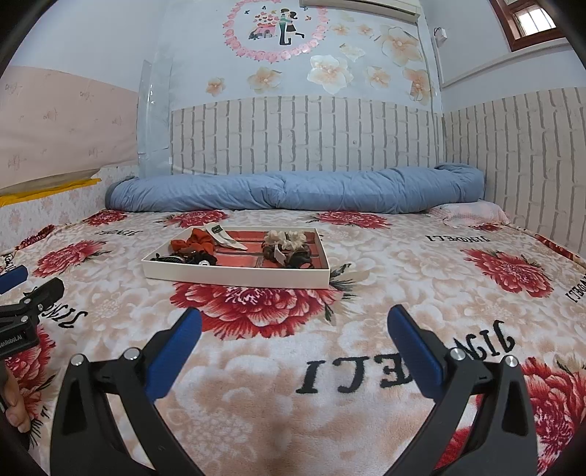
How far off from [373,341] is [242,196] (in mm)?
818

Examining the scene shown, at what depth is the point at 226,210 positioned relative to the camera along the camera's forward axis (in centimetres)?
94.2

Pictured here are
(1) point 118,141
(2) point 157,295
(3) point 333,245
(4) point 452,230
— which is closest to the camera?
(2) point 157,295

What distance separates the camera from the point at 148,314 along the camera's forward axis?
259mm

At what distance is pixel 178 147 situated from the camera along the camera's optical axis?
1.272 metres

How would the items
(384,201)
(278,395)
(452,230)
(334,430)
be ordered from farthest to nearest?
(384,201) → (452,230) → (278,395) → (334,430)

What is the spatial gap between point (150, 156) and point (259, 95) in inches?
33.38

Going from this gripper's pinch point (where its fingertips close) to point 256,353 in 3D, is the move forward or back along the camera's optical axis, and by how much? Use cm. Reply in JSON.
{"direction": "forward", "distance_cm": 8.8}

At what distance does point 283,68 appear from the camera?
110.5 cm

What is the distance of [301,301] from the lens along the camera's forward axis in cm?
32.4

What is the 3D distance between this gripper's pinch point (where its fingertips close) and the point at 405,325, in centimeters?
6.4

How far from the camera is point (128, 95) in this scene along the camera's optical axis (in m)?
0.937

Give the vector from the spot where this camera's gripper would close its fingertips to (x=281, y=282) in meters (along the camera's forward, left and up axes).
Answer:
(0.216, 0.021, -0.030)

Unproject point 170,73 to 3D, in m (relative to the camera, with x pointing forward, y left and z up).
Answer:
(1.093, 0.871, 1.180)

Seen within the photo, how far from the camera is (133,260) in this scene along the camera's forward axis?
0.400 metres

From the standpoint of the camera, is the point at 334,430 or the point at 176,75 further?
the point at 176,75

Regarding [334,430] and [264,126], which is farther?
[264,126]

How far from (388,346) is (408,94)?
154.0 cm

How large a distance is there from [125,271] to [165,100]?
1.416 metres

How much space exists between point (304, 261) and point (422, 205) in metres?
0.758

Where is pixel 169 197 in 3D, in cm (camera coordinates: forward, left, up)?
(92.3, 57.7, 19.8)

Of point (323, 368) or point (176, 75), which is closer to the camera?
point (323, 368)

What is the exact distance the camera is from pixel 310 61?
42.72 inches

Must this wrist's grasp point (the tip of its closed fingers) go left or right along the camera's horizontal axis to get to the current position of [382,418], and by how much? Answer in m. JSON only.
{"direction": "right", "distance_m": 0.071}

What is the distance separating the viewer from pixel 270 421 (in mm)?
134

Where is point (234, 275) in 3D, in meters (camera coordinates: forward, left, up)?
(0.340, 0.092, -0.054)

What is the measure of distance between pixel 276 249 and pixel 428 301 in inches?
10.83
